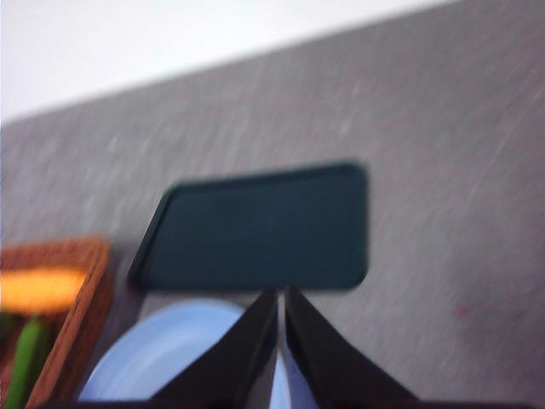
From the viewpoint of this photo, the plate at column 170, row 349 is 36.8 cm away.
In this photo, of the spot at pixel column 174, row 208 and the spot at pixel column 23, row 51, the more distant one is the spot at pixel column 23, row 51.
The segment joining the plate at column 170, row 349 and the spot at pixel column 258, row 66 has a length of 48.1 cm.
